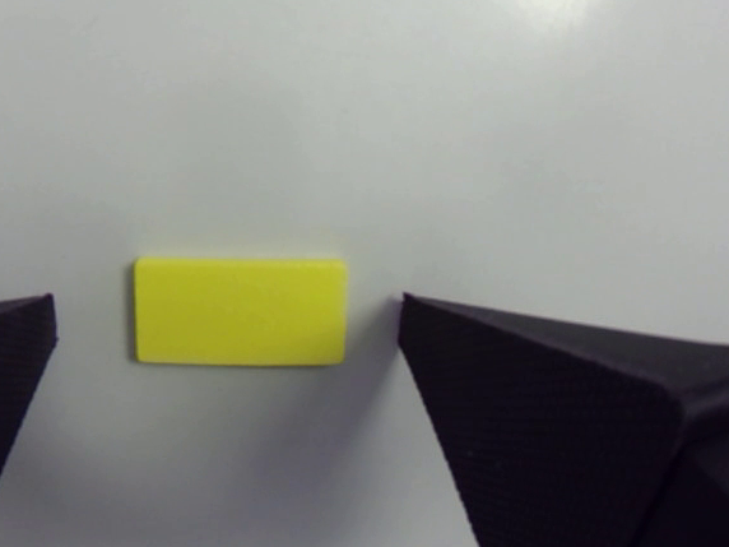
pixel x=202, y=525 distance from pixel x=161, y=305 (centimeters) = 5.9
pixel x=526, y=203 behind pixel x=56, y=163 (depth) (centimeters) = 2.2
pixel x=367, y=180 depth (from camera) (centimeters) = 11.6
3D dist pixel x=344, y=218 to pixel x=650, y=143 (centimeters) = 7.9
